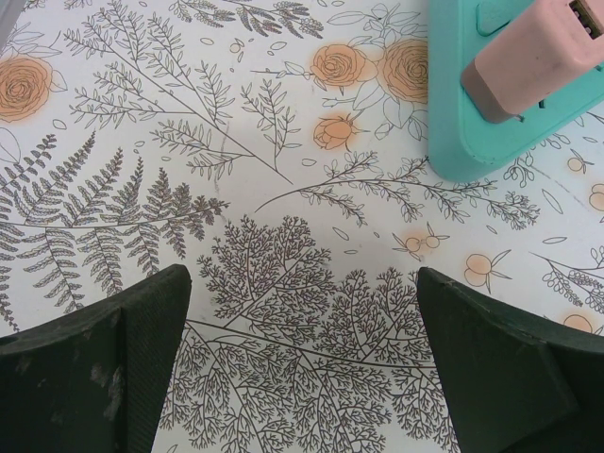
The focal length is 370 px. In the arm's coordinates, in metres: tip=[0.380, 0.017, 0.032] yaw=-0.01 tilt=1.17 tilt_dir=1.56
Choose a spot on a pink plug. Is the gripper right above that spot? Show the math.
Pink plug: at (552, 44)
Going straight down, the gripper lands at: (302, 281)
Offset right in the picture ≈ 0.073 m
Offset up in the picture ≈ 0.056 m
Picture right, in the arm's axes = (cos(yaw), sin(yaw)) = (cos(-0.01), sin(-0.01)) = (1.000, -0.010)
Picture up, in the arm's axes = (-sin(yaw), cos(yaw)) = (0.010, 1.000)
Move = offset right * picture right + offset up * picture up = 0.073 * (1.000, -0.010) + 0.056 * (0.010, 1.000) = (0.074, 0.055) m
New position = tip + move = (0.380, 0.017) + (0.074, 0.055) = (0.454, 0.072) m
Distance to move = sqrt(0.074^2 + 0.055^2) = 0.092 m
Lined up (within 0.02 m)? 0.092 >= 0.02, so no
